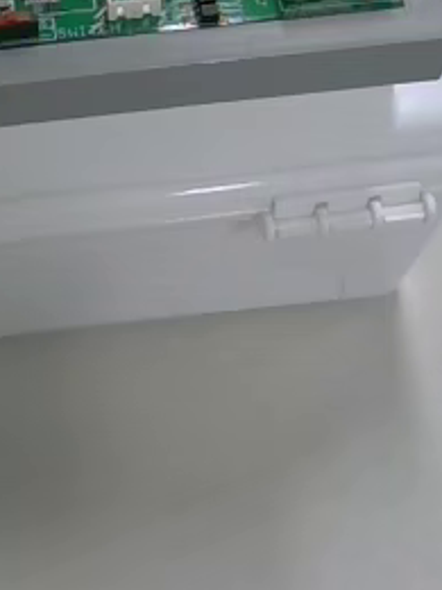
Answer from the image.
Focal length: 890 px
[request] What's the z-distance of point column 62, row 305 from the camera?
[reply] 12.2 in
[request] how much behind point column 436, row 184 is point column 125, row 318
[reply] 2.9 in
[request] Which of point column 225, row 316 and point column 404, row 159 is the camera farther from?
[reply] point column 225, row 316
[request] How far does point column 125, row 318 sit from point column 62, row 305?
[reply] 1.2 in
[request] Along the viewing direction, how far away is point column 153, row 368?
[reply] 13.1 in
